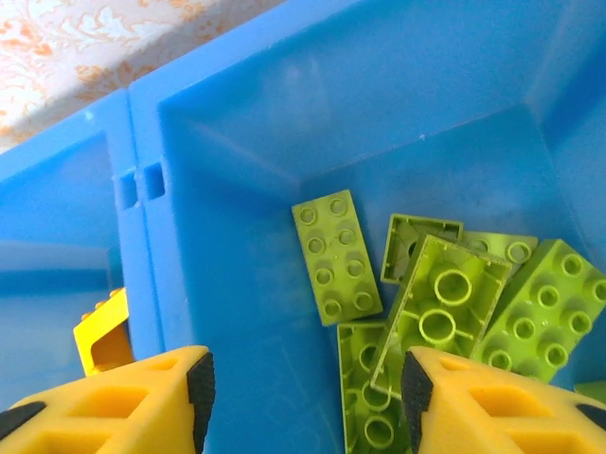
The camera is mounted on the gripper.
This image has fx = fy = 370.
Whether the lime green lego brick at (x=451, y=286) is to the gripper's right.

Yep

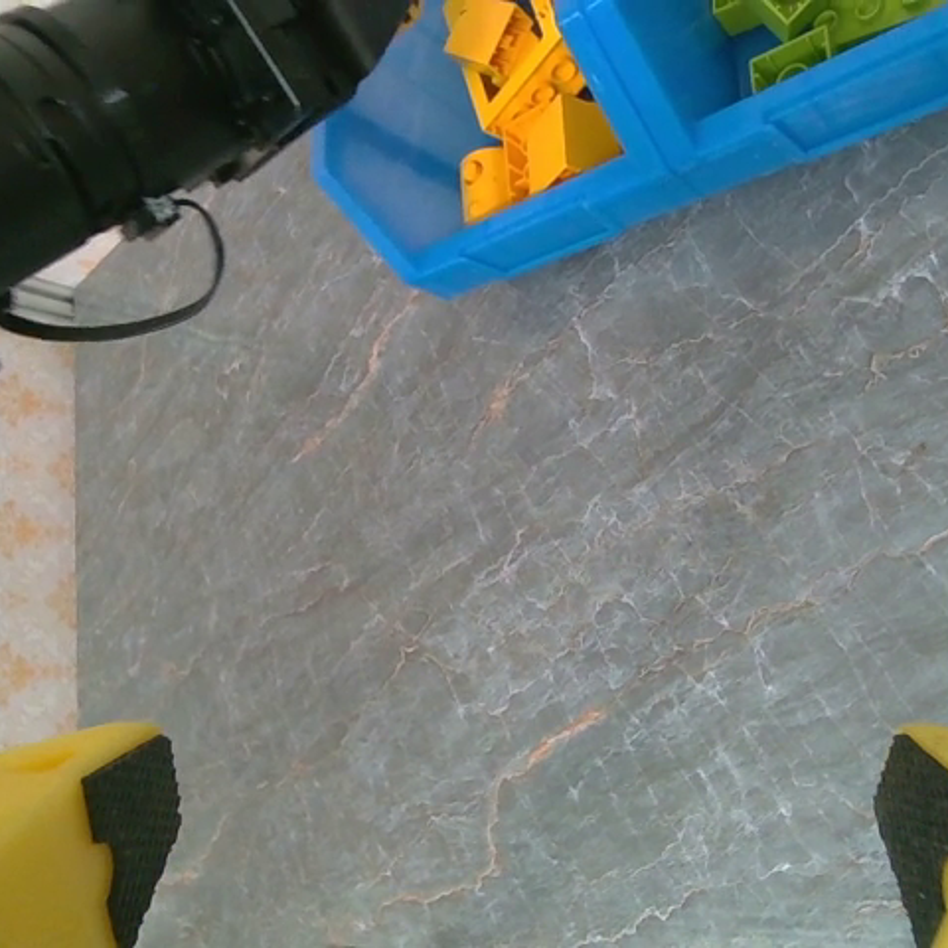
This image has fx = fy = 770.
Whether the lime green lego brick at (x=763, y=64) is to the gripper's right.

Yep

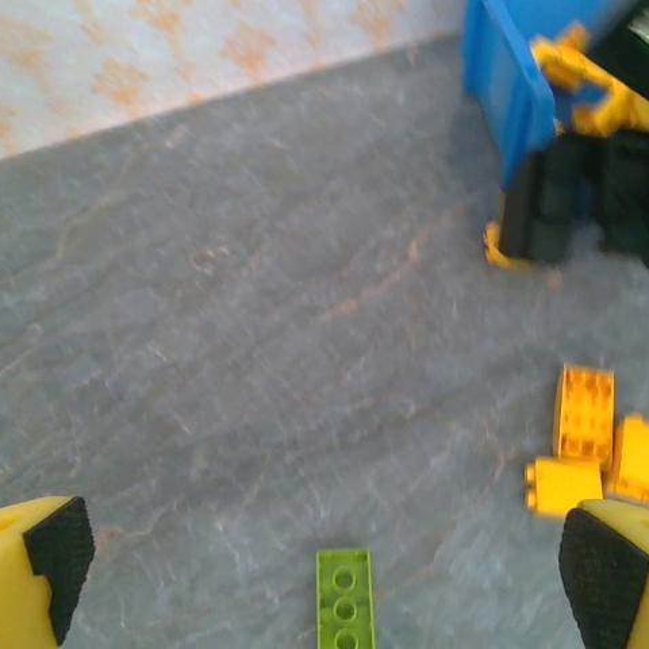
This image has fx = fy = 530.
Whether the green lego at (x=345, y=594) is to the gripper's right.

Yep

